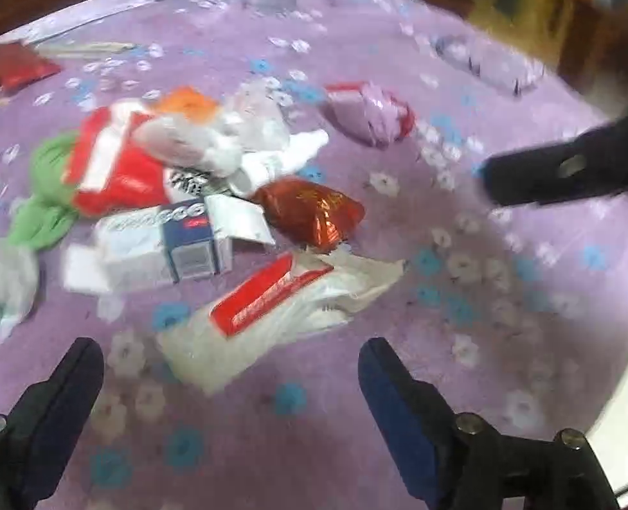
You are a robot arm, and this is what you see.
sensor-to-point (386,166) distance	316 millimeters.
real distance the red packet near (20,62) to point (386,166)	473 millimeters.
the shiny red foil wrapper near (309,210) distance from the purple flowered cloth near (299,483)	154 millimeters.
closer one (the purple flowered cloth near (299,483), the red packet near (20,62))	The purple flowered cloth.
